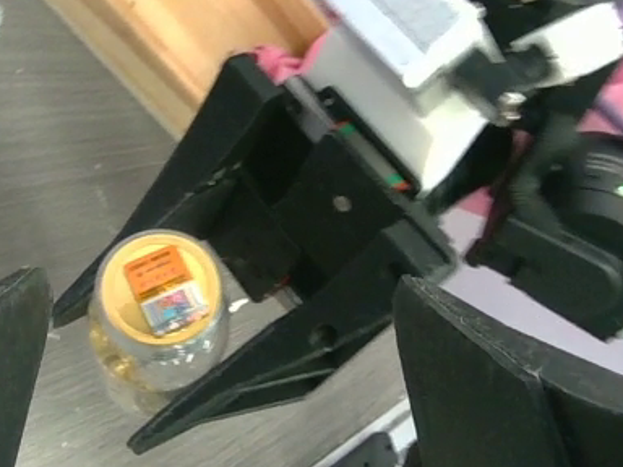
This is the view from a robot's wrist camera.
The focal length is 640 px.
Input: closer to camera: the point at (12,242) or the bottle at (159,310)?
Output: Going with the bottle at (159,310).
Input: From the camera's point of view, which is nearer: the point at (367,203) or the point at (287,21)?
Output: The nearer one is the point at (367,203).
Input: Please tell me the depth of the point at (506,258) as seen from the camera. Use mm.
Output: The point at (506,258) sits about 275 millimeters away.
Input: Work out how far the bottle at (159,310) is from the point at (287,21). Use mm.
Output: It's about 556 millimeters.
Input: How far back is the point at (326,242) relative to the point at (119,287), as seen by the camera in mm?
Output: The point at (326,242) sits 42 millimeters further back.
Input: Depth reading at the point at (414,132) in mm?
Output: 209 millimeters, roughly.
Input: Let me check the distance from the point at (12,242) to the point at (414,132). Use mm.
Output: I get 309 millimeters.
